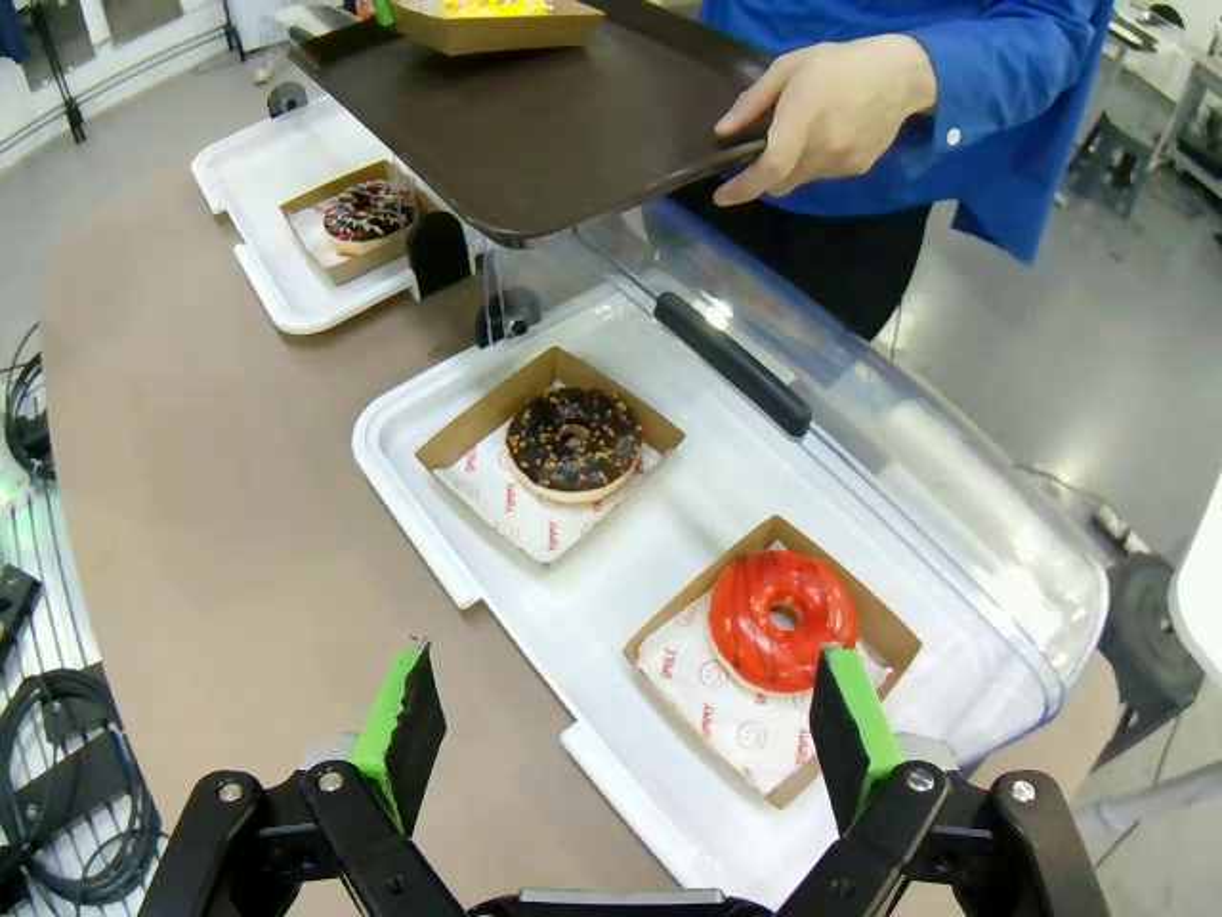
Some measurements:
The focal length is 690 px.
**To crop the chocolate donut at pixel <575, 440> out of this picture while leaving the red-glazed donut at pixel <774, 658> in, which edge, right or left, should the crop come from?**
left

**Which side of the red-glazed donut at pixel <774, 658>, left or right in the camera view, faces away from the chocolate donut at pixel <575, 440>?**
right

